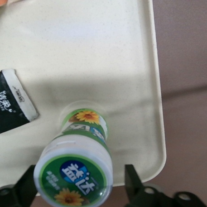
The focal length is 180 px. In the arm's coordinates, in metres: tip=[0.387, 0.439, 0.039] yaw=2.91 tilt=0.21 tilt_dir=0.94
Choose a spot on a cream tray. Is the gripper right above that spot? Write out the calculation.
Cream tray: pixel (97, 54)
Spot straight below the gripper: (83, 169)
Offset right in the image: about 0.010 m
Offset up in the image: about 0.096 m
Image right, in the arm's axes = (cos(yaw), sin(yaw)) = (cos(2.91), sin(2.91)) = (-0.973, 0.230)
Image up, in the arm's axes = (-sin(yaw), cos(yaw)) = (-0.230, -0.973)
Move = offset right * image right + offset up * image up = 0.010 * (-0.973, 0.230) + 0.096 * (-0.230, -0.973) = (-0.032, -0.091) m
Target = tip + move = (0.387, 0.439) + (-0.032, -0.091) = (0.355, 0.348) m
Distance to move = sqrt((-0.032)^2 + (-0.091)^2) = 0.096 m
Lined up (within 0.02 m)? 0.096 >= 0.02, so no
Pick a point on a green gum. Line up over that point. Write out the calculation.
Green gum: pixel (82, 132)
Spot straight below the gripper: (83, 169)
Offset right in the image: about 0.003 m
Offset up in the image: about 0.043 m
Image right, in the arm's axes = (cos(yaw), sin(yaw)) = (cos(2.91), sin(2.91)) = (-0.973, 0.230)
Image up, in the arm's axes = (-sin(yaw), cos(yaw)) = (-0.230, -0.973)
Move = offset right * image right + offset up * image up = 0.003 * (-0.973, 0.230) + 0.043 * (-0.230, -0.973) = (-0.013, -0.041) m
Target = tip + move = (0.387, 0.439) + (-0.013, -0.041) = (0.374, 0.398) m
Distance to move = sqrt((-0.013)^2 + (-0.041)^2) = 0.043 m
Already lined up (within 0.02 m)? 0.043 >= 0.02, so no
